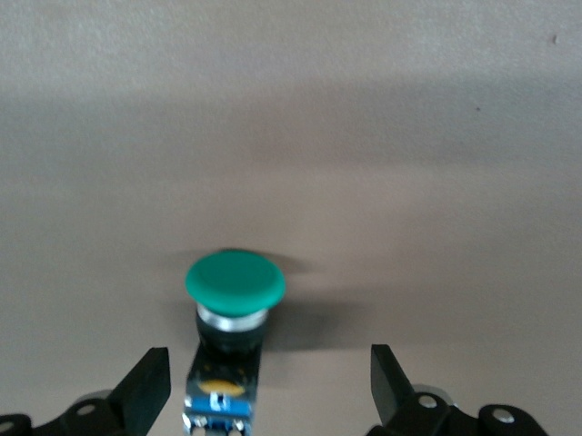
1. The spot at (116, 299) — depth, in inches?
The depth is 6.4 in.
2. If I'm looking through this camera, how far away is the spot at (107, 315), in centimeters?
The depth is 16.7 cm.
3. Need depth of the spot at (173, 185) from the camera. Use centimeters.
Depth: 14.3 cm.
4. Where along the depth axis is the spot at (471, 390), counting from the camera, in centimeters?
Depth: 18.8 cm.
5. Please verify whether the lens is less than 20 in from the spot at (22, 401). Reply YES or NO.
YES
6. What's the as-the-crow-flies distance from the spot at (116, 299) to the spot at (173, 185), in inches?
My estimate is 2.5 in.
